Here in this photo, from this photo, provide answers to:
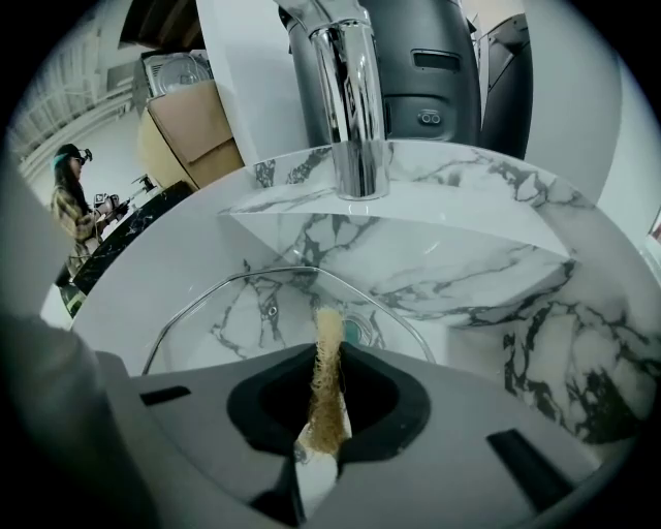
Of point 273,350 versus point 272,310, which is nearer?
point 273,350

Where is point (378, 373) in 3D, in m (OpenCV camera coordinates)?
(0.022, 0.052, 0.065)

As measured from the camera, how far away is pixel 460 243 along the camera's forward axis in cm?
8.5

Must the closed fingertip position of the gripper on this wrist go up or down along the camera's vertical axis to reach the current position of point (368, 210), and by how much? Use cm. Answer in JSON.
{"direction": "up", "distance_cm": 9.3}

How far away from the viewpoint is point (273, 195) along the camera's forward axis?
0.18 meters

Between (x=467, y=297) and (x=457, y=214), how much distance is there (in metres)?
0.07

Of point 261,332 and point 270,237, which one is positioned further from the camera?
point 261,332

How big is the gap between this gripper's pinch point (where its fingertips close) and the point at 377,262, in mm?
75

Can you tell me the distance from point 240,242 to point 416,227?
221 mm

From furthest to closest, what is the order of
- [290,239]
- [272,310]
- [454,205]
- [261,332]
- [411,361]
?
1. [272,310]
2. [261,332]
3. [290,239]
4. [454,205]
5. [411,361]

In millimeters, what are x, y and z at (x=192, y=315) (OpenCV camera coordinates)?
(-201, 72, 176)

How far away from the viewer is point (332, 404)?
0.08m

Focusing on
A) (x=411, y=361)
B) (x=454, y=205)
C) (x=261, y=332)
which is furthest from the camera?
(x=261, y=332)

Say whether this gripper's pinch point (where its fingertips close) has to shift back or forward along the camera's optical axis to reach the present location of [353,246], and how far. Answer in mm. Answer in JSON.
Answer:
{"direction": "forward", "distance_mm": 22}

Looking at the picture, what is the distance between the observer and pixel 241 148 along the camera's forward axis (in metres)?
0.44

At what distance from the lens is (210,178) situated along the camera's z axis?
16.61 inches

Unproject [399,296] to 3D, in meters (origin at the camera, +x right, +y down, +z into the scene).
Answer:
(0.067, 0.030, 0.149)

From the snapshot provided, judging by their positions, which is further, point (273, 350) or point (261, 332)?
point (261, 332)

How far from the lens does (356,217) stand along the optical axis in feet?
0.35

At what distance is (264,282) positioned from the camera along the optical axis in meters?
0.26

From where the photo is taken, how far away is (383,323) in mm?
173

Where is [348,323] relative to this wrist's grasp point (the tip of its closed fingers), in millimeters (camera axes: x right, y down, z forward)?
(27, 17, 75)

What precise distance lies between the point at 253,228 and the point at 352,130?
14.4 centimetres

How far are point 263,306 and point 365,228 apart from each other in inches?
7.46

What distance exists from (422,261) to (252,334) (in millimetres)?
216

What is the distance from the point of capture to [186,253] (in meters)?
0.16

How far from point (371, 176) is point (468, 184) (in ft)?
0.33
